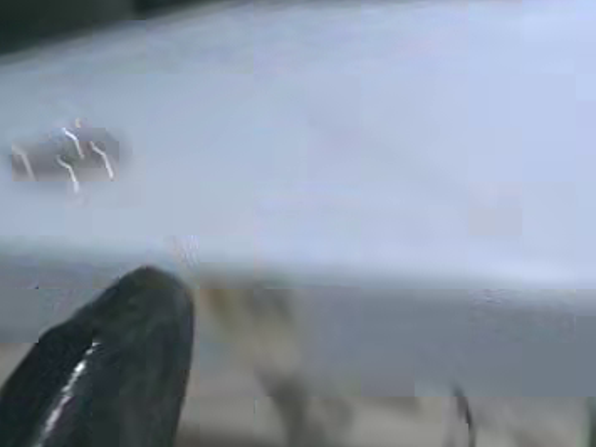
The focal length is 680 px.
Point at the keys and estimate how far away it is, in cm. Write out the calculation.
Pixel: (66, 157)
Endpoints: (14, 172), (119, 144)
Size in pixels = √((119 - 14)² + (172 - 144)²) = 109 px
Real size ≈ 4.6 cm
Depth = focal length × real size / size in pixels = 680 × 4.6 / 109 = 28.7 cm
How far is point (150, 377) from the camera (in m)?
0.080
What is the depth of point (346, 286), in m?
0.195
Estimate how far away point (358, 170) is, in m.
0.271
